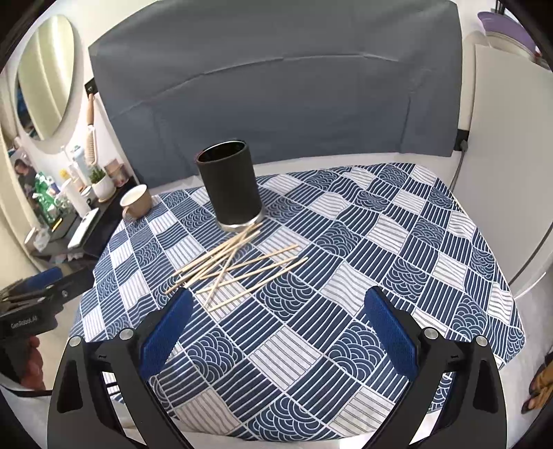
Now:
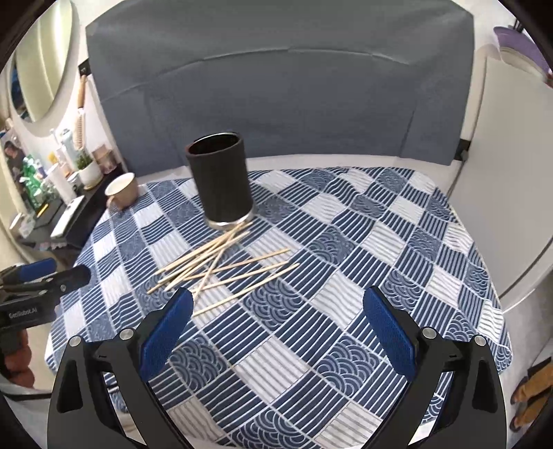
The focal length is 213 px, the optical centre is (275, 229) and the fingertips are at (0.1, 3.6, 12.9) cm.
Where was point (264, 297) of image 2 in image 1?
[276, 290]
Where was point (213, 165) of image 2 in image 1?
[221, 172]
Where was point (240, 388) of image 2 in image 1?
[255, 377]
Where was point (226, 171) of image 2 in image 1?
[235, 177]
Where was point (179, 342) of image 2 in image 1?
[197, 337]
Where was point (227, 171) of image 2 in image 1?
[235, 176]
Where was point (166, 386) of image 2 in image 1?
[185, 378]
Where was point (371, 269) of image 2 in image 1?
[376, 258]
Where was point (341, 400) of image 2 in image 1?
[354, 384]
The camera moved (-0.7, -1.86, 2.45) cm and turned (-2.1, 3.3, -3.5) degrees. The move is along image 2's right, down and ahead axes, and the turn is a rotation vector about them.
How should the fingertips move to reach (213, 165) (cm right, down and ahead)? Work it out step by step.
In image 1: (221, 172)
Lens distortion: small
Corrected for the turn = (221, 172) rotated by (2.1, -3.3, 3.5) degrees = (211, 159)
Shift in y = 159 - 165 = -6 px, too small to triangulate
Depth by eye: about 32.1 cm
Right of the camera: about -10.0 cm
Down from the camera: about -10.3 cm
From the fingertips = (right, down, depth) - fingertips = (-10.0, -10.3, 32.1) - (0.1, 3.6, 12.9) = (-10.1, -13.9, 19.2) cm
Between the fingers? no
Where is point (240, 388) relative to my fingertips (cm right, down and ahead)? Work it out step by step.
In image 1: (255, 377)
Lens distortion: too large to triangulate
Depth by eye: about 21.8 cm
Right of the camera: about -4.6 cm
Down from the camera: about 20.7 cm
From the fingertips = (right, down, depth) - fingertips = (-4.6, 20.7, 21.8) - (0.1, 3.6, 12.9) = (-4.7, 17.1, 8.9) cm
Between the fingers? no
